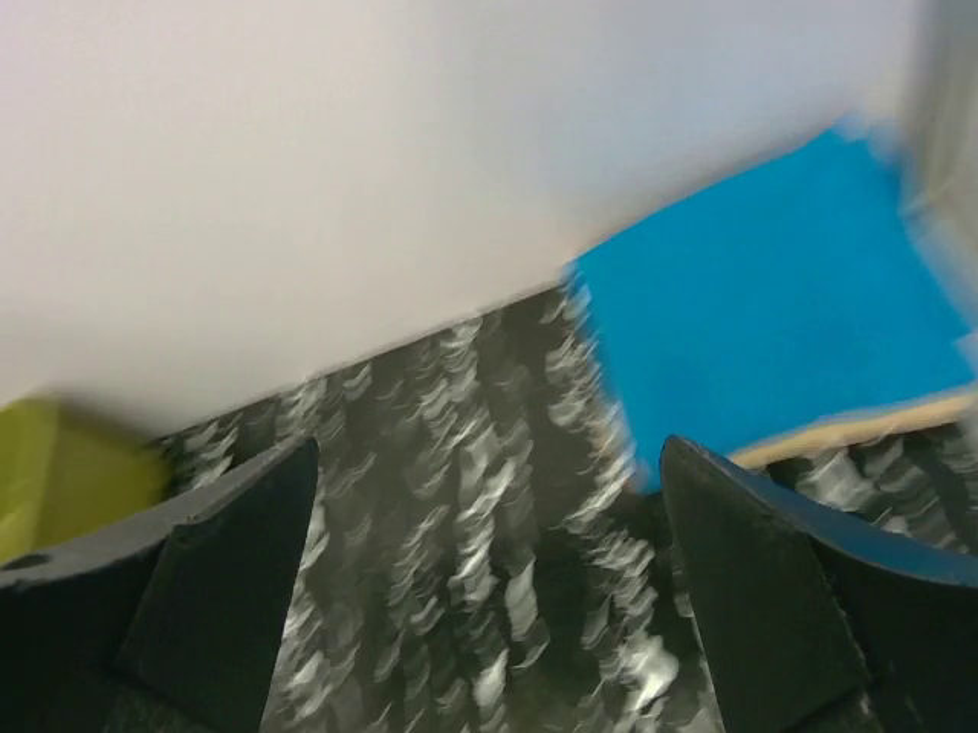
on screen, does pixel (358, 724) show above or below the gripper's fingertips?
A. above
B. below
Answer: B
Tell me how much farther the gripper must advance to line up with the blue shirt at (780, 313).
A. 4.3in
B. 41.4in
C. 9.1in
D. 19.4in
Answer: C
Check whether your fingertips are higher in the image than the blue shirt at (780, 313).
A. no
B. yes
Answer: A
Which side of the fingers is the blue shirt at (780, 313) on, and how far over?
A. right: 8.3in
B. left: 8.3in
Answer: A
